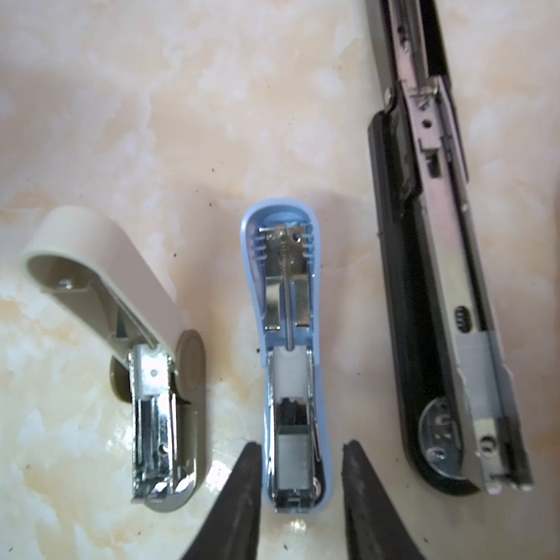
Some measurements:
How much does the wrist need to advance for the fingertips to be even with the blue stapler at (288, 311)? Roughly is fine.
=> 4 centimetres along the approach axis.
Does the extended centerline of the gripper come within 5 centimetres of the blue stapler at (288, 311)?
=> Yes.
